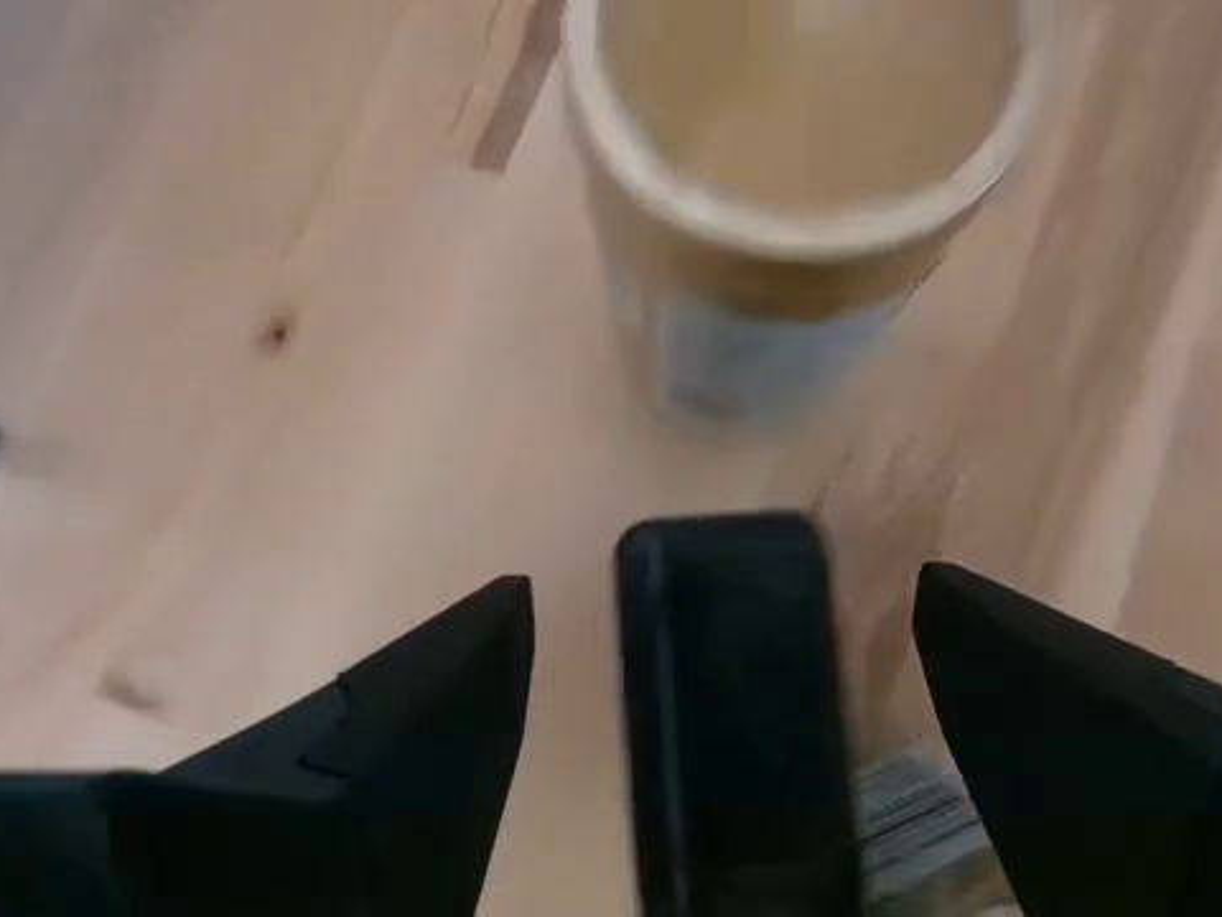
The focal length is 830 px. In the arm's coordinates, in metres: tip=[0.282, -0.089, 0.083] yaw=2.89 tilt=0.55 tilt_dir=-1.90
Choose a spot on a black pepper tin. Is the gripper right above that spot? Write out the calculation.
Black pepper tin: at (726, 701)
Going straight down, the gripper lands at: (713, 610)
Gap right in the image ≈ 0.002 m
Gap up in the image ≈ -0.013 m
Image right, in the arm's axes = (cos(yaw), sin(yaw)) = (cos(2.89), sin(2.89)) = (-0.969, 0.249)
Image up, in the arm's axes = (-sin(yaw), cos(yaw)) = (-0.249, -0.969)
Move = gap right × image right + gap up × image up = 0.002 × (-0.969, 0.249) + (-0.013) × (-0.249, -0.969) = (0.001, 0.013) m
New position = tip + move = (0.282, -0.089) + (0.001, 0.013) = (0.283, -0.076) m
Distance to move = √(0.001² + 0.013²) = 0.013 m
Lined up (within 0.02 m)? 0.013 < 0.02, so yes
